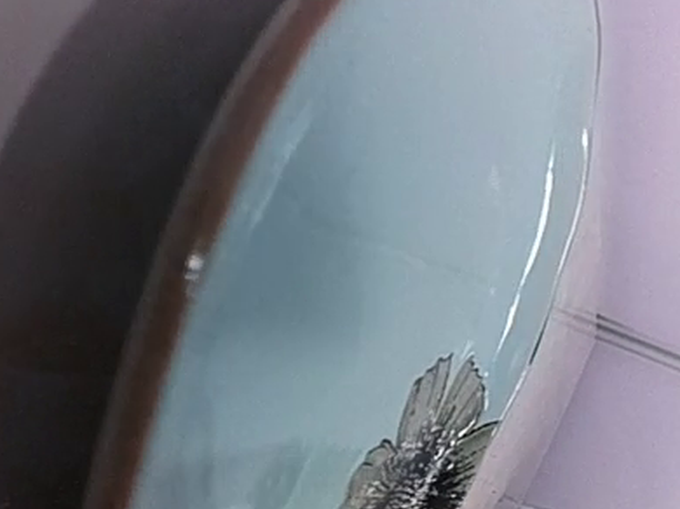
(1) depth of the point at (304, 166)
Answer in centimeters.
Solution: 8.7
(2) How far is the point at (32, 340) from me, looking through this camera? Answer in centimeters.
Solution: 6.5
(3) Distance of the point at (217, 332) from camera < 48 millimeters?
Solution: No.
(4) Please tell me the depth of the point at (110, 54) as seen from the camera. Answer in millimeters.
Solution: 61
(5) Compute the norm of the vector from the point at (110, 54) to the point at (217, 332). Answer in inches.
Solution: 1.6
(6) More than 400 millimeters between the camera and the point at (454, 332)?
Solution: No.
